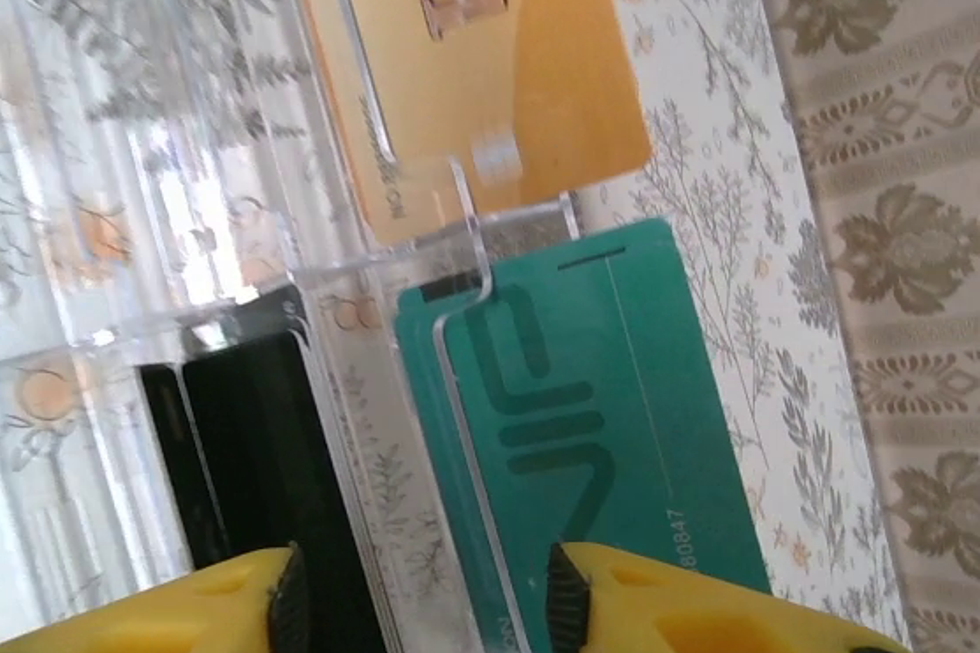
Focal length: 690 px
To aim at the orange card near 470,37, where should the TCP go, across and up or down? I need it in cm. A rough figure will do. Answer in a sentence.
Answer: Lining the jaws up with the orange card near 470,37 requires a translation of 1 cm right and 6 cm up.
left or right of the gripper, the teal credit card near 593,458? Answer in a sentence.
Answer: Horizontally, the teal credit card near 593,458 is offset from the gripper to the right.
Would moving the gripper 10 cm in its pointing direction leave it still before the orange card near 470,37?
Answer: no
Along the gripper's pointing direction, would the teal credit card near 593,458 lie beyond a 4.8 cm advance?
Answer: no
